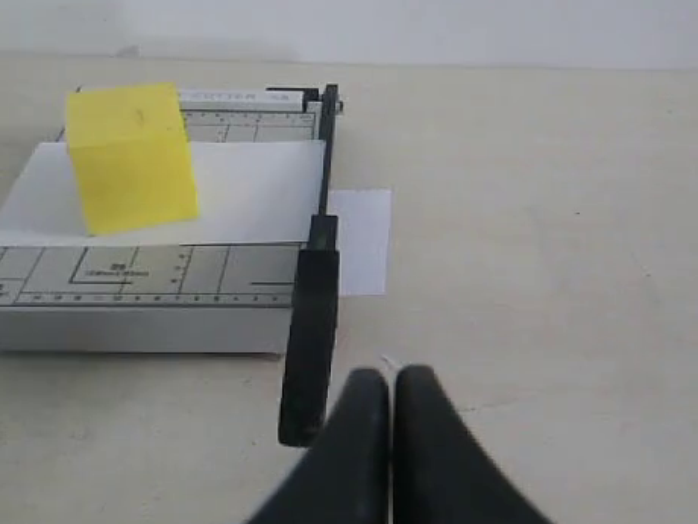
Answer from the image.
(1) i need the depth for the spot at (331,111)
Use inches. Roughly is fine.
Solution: Close to 21 inches.
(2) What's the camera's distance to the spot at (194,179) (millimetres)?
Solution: About 483 millimetres from the camera.
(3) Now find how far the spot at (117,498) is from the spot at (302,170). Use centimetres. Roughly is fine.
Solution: My estimate is 23 centimetres.
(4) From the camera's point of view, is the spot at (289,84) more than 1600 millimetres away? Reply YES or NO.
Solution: NO.
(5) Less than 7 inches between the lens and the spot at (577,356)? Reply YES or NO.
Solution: NO.
